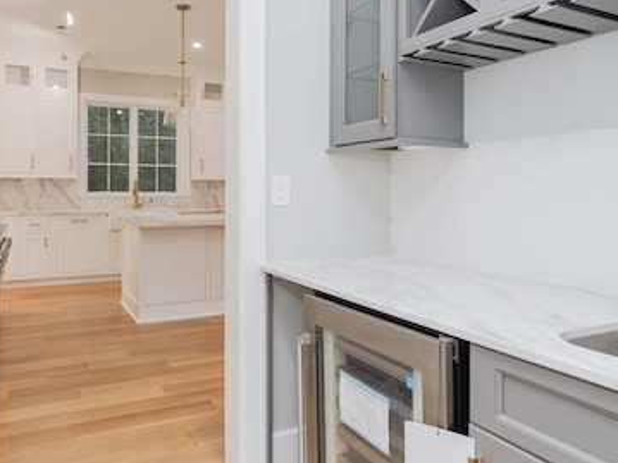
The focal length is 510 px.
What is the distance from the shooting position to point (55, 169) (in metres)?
6.12

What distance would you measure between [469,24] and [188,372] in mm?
2627

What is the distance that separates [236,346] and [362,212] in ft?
2.60

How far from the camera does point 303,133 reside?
2.13 m

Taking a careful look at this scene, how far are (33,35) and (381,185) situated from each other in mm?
5187

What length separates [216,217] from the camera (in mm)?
4452

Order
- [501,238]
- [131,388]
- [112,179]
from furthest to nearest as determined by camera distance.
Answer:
[112,179], [131,388], [501,238]

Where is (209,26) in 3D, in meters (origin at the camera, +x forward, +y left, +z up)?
(5.38, 1.10, 2.26)

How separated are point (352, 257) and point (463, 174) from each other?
58cm

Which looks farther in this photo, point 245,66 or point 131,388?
point 131,388

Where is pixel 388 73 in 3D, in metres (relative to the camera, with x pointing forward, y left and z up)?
(1.87, -0.28, 0.58)

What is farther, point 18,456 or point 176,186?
point 176,186

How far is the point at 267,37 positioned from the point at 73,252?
199 inches

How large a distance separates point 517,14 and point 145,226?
3.51 m

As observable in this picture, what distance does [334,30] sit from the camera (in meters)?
2.11

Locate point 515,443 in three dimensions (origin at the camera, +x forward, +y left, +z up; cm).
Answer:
(109, -40, -41)

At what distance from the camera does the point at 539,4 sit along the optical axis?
1.33 meters

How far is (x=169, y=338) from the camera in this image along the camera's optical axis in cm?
399

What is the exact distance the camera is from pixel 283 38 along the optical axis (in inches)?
80.7

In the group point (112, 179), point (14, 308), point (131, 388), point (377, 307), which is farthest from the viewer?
point (112, 179)

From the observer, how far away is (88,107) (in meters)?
6.75

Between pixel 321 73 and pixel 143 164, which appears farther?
pixel 143 164

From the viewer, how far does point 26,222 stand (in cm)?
583
